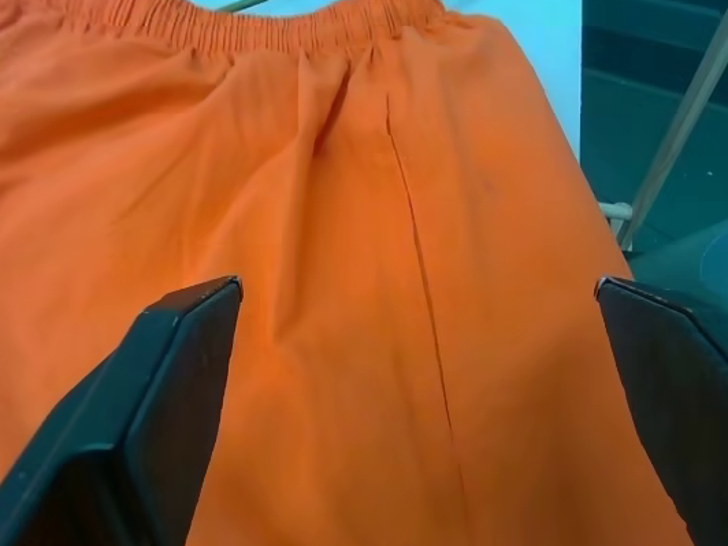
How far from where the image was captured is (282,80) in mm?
217

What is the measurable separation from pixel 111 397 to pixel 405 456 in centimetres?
8.9

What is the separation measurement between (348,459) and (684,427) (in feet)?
0.274

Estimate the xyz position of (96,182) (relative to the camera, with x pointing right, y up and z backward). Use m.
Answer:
(-0.098, 0.033, -0.197)

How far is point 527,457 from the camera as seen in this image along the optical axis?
0.135 m

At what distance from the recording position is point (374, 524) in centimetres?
12.9

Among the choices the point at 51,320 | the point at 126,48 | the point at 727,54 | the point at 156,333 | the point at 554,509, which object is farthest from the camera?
the point at 727,54

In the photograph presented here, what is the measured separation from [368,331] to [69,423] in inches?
4.00

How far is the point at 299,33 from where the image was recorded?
9.40 inches

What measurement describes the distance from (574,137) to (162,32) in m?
0.183

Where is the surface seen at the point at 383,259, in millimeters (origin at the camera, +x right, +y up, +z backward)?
(6, 4, -170)

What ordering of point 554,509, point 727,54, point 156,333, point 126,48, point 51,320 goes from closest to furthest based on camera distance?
point 156,333, point 554,509, point 51,320, point 126,48, point 727,54

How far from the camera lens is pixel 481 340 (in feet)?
0.502

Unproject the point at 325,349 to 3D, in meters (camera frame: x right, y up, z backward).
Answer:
(-0.011, -0.022, -0.155)

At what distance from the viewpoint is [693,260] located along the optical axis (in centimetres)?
36.8

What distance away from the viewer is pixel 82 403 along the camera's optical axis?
0.212ft

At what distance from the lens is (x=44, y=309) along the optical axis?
170 mm

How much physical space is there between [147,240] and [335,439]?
9.4 centimetres

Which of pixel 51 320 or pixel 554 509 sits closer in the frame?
pixel 554 509

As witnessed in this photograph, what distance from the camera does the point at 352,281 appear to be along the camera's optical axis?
0.167 m

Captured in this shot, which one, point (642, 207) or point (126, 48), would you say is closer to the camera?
point (126, 48)

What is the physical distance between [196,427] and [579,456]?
98 mm

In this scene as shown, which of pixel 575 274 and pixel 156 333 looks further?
pixel 575 274
